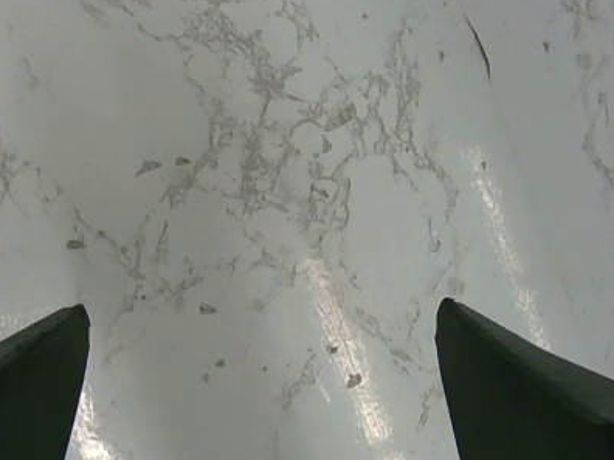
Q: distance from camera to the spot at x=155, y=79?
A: ~36.2 centimetres.
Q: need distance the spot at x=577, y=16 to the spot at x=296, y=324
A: ~30.5 centimetres.
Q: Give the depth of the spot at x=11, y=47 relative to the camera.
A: ~33.9 centimetres.
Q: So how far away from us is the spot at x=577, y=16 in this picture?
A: ~45.5 centimetres.
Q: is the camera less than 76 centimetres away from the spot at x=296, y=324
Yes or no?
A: Yes.
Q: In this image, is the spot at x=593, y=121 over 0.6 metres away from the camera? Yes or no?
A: No.
